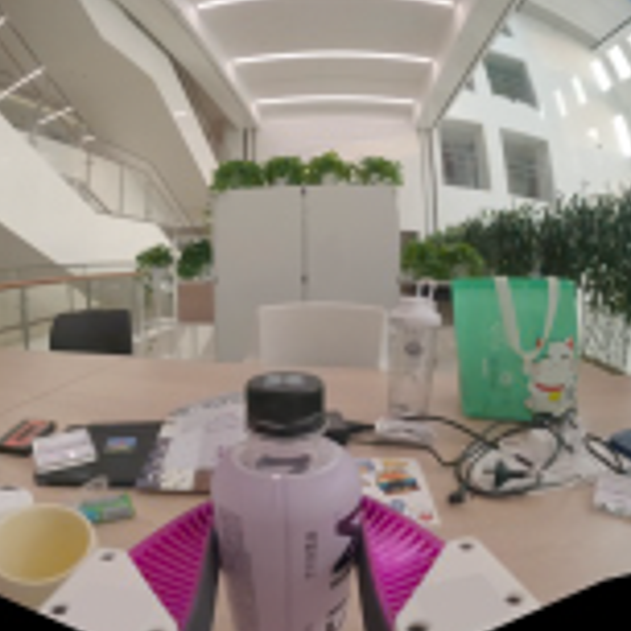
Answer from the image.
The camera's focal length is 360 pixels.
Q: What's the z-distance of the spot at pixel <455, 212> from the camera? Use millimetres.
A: 5931 millimetres
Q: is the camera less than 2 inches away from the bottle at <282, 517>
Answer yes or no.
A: no
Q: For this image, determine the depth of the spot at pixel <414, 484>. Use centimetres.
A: 37.7 centimetres
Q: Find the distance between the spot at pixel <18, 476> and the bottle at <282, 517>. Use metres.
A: 0.449 metres
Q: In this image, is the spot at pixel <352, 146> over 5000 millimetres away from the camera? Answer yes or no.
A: yes
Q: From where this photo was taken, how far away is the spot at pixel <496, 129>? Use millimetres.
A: 5246 millimetres
